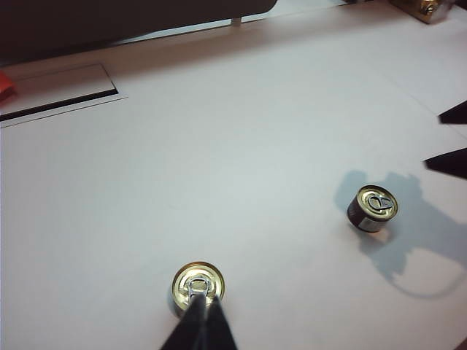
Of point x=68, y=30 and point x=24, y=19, point x=24, y=19 is higher.
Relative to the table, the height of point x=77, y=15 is 3.1 inches.
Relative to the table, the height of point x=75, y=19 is 2.9 inches.
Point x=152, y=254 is 0.0 inches above the table.
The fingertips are 11.1 inches off the table.
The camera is 14.9 inches above the table.
